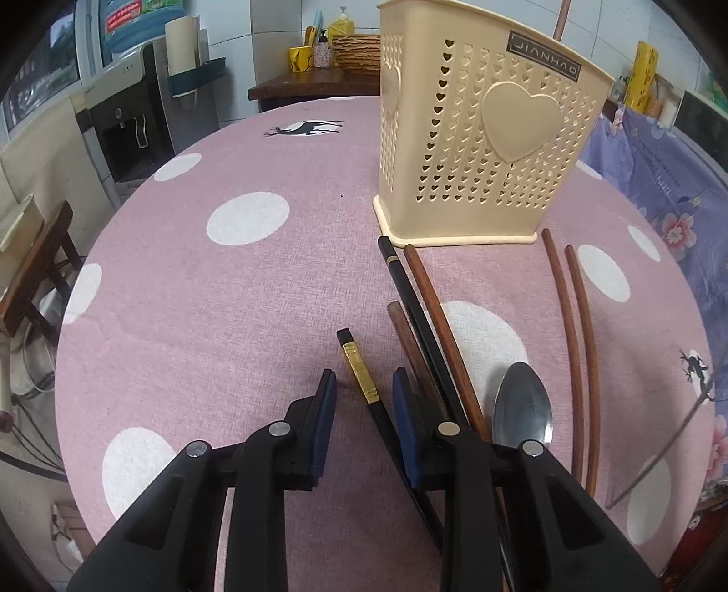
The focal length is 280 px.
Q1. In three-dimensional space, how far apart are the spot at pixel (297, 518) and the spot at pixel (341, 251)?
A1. 6.1 inches

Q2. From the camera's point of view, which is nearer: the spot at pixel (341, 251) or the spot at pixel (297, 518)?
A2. The spot at pixel (297, 518)

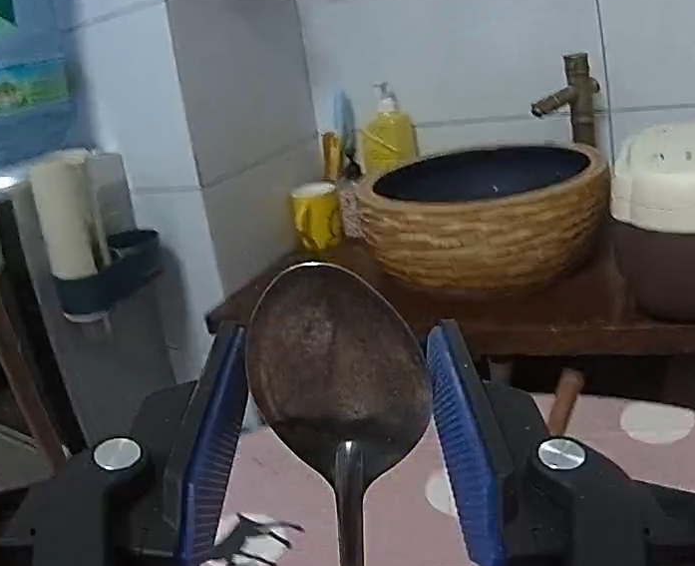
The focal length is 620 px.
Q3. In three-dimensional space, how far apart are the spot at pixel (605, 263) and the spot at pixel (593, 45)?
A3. 16.3 inches

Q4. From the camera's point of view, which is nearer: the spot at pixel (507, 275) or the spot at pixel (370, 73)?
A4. The spot at pixel (507, 275)

